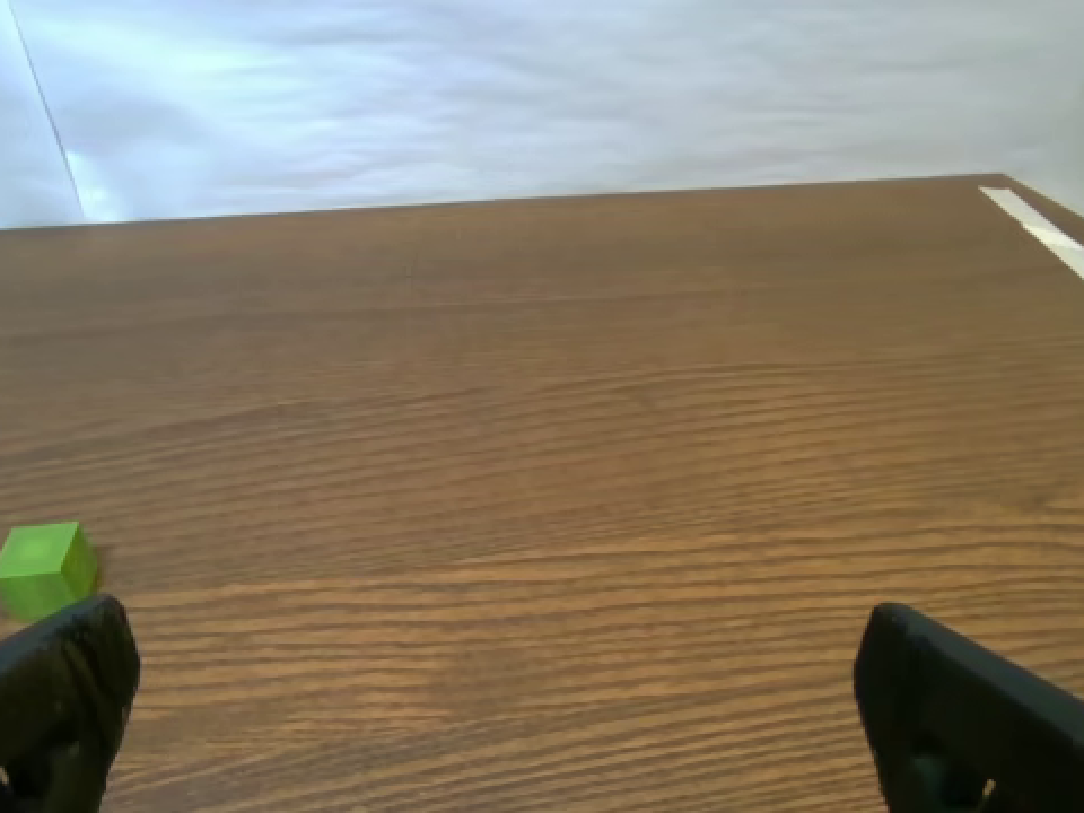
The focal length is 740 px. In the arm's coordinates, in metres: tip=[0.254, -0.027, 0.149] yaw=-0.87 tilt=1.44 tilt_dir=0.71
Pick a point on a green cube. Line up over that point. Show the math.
Green cube: pixel (41, 567)
Going straight down, the gripper lands: below the image
Gap right in the image ~ -0.179 m
Gap up in the image ~ 0.130 m
Image right, in the arm's axes = (cos(yaw), sin(yaw)) = (cos(-0.87), sin(-0.87)) = (0.645, -0.764)
Image up, in the arm's axes = (-sin(yaw), cos(yaw)) = (0.764, 0.645)
Move = gap right * image right + gap up * image up = -0.179 * (0.645, -0.764) + 0.130 * (0.764, 0.645) = (-0.016, 0.221) m
Target = tip + move = (0.254, -0.027) + (-0.016, 0.221) = (0.238, 0.194) m
Distance to move = sqrt((-0.016)**2 + 0.221**2) = 0.222 m
Lined up already (within 0.02 m)? 0.222 >= 0.02, so no
